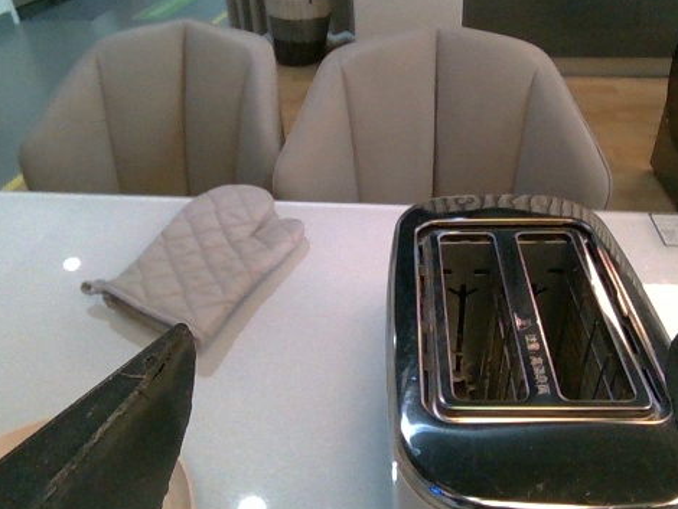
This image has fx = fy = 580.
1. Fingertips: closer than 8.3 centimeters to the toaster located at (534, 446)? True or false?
false
